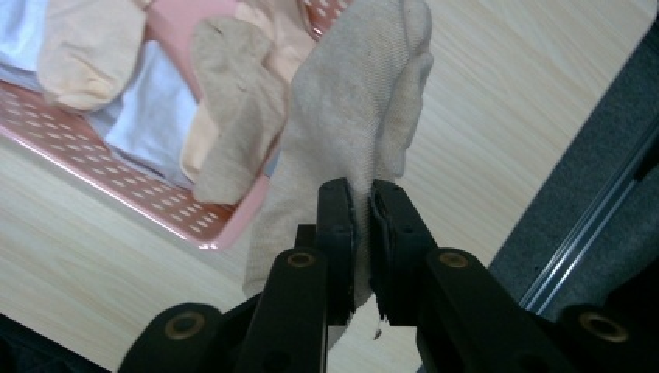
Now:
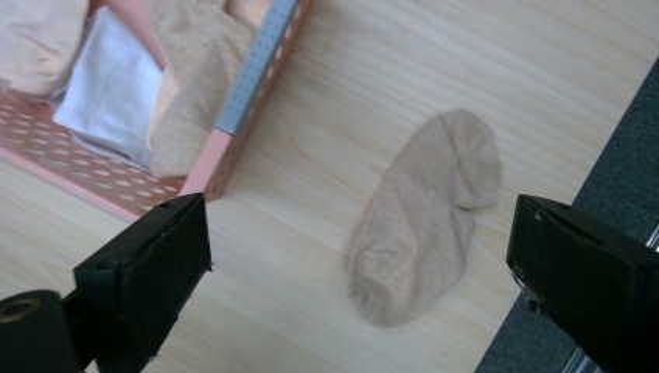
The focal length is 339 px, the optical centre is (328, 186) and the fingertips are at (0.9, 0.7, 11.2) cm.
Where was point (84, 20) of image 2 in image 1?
[138, 53]
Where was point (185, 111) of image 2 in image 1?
[231, 151]
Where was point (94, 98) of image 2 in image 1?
[140, 123]
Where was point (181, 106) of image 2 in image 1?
[228, 146]
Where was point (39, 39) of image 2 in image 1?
[93, 63]
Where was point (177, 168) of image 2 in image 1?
[222, 198]
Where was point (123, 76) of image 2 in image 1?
[164, 105]
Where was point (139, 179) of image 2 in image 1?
[174, 197]
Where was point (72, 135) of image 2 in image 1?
[110, 150]
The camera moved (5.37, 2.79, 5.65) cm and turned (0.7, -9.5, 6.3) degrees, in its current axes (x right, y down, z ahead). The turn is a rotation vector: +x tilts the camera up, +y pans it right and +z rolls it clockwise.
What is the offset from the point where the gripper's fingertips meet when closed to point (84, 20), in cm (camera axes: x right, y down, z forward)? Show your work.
Same point in image 1: (138, 53)
Lens distortion: small
With the camera's turn undone = (138, 53) rotated by (-0.7, 9.5, -6.3) degrees = (195, 85)
Shift in x = 195 - 84 = 111 px
Pixels from centre = 195 - 328 = -133 px
Depth = (focal length * move right - pixels from centre * move ahead) / shift = (339 * 5.37 - (-133) * 5.65) / 111 = (1820.43 - (-751.45)) / 111 = 2571.88 / 111 = 23.2 cm
Right of the camera ≈ -16.9 cm
Down from the camera ≈ -11.4 cm
From the fingertips = (right, down, depth) - fingertips = (-16.9, -11.4, 23.2) - (0.9, 0.7, 11.2) = (-17.8, -12.1, 12.0) cm
Between the fingers? no
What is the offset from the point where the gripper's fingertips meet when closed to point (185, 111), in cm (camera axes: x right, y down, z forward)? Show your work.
Same point in image 1: (231, 151)
Lens distortion: small
With the camera's turn undone = (231, 151) rotated by (-0.7, 9.5, -6.3) degrees = (287, 164)
Shift in x = 287 - 185 = 102 px
Pixels from centre = 287 - 328 = -41 px
Depth = (focal length * move right - pixels from centre * move ahead) / shift = (339 * 5.37 - (-41) * 5.65) / 102 = (1820.43 - (-231.65)) / 102 = 2052.08 / 102 = 20.1 cm
Right of the camera = (x - centre x) * depth / focal length = (185 - 328) * 20.1 / 339 = -8.5 cm
Down from the camera = (y - centre y) * depth / focal length = (111 - 186) * 20.1 / 339 = -4.4 cm
From the fingertips = (right, down, depth) - fingertips = (-8.5, -4.4, 20.1) - (0.9, 0.7, 11.2) = (-9.4, -5.1, 8.9) cm
Between the fingers? no
